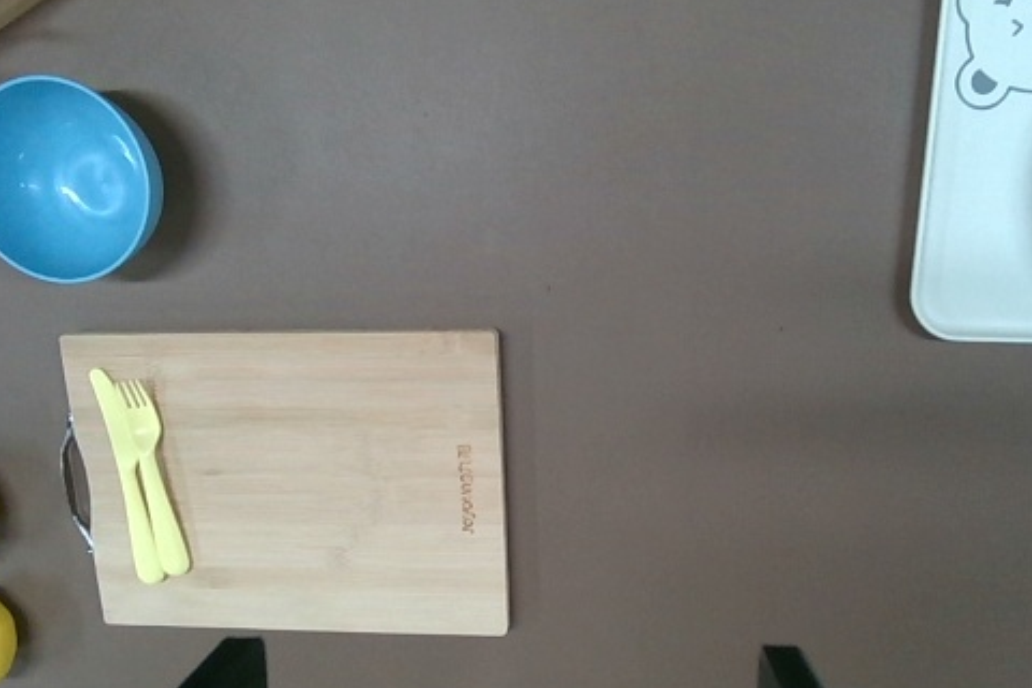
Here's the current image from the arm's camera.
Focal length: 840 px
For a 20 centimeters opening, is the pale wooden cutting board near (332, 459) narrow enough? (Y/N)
N
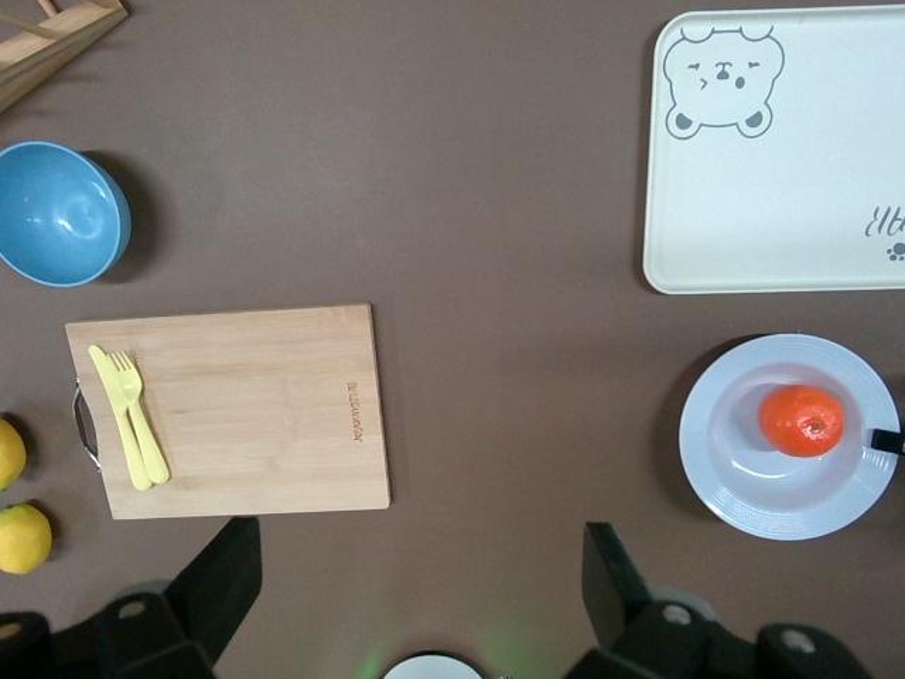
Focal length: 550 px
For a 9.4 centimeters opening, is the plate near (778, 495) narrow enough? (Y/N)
N
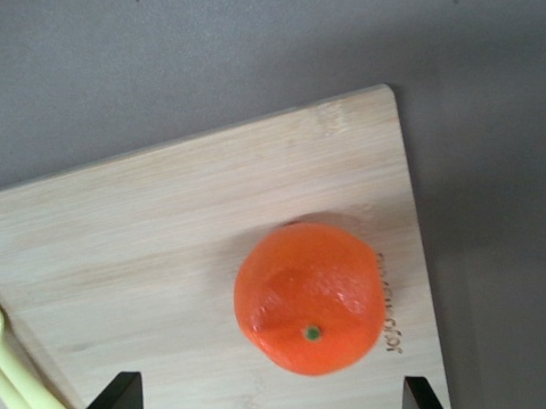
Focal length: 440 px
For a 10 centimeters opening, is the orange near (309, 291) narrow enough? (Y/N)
Y
